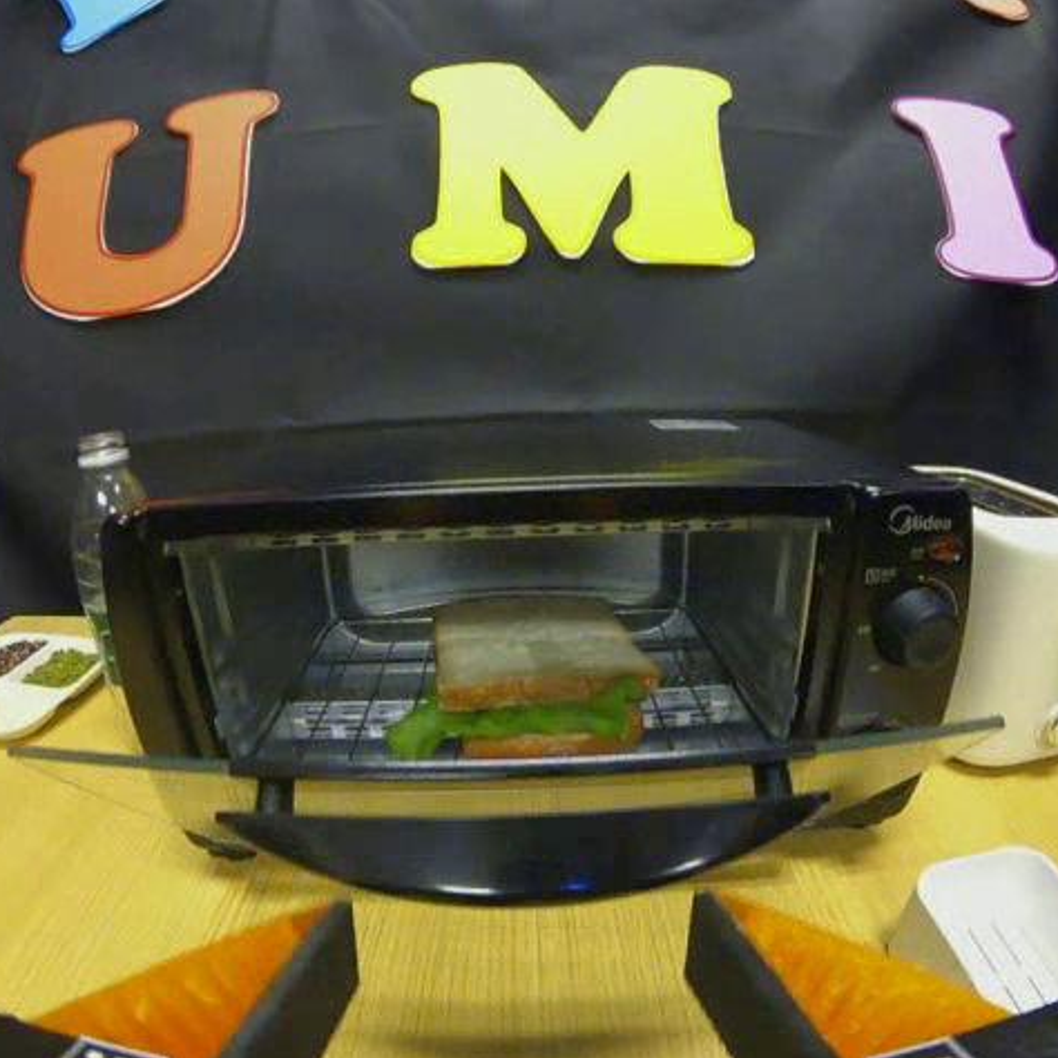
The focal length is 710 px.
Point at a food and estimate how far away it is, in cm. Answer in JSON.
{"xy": [547, 679], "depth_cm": 31.2}
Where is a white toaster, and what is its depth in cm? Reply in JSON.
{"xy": [1052, 561], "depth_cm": 27.8}
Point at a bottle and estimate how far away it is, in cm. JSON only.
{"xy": [101, 460], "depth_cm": 33.3}
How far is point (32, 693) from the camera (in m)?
0.42
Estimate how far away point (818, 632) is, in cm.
24.8
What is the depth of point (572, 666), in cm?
31.5
